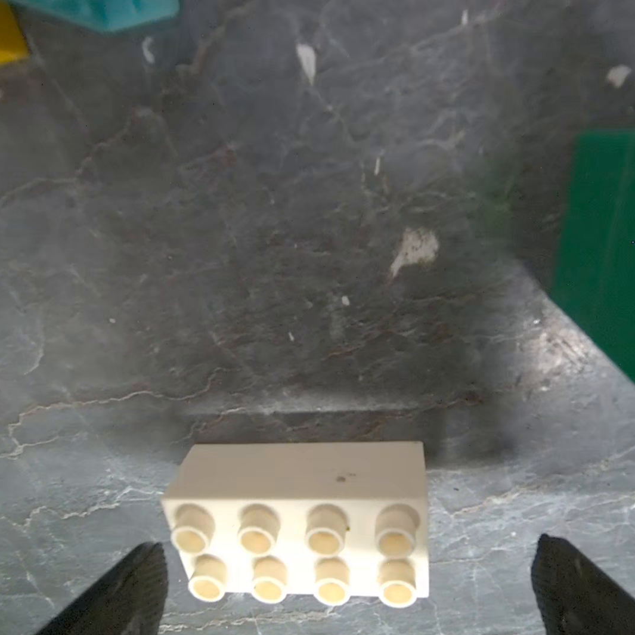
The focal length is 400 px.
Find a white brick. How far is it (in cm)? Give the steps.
Pixel: (295, 527)
Edge pixels: (170, 529), (428, 524)
Span in pixels = sqrt((428 - 170)**2 + (529 - 524)**2) = 258 px
Physical span ~ 6.0 cm
Distance from the camera = focal length * physical span / span in pixels = 400 * 6.0 / 258 = 9.3 cm
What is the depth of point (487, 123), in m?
0.075
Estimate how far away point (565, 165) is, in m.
0.077
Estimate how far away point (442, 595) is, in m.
0.129
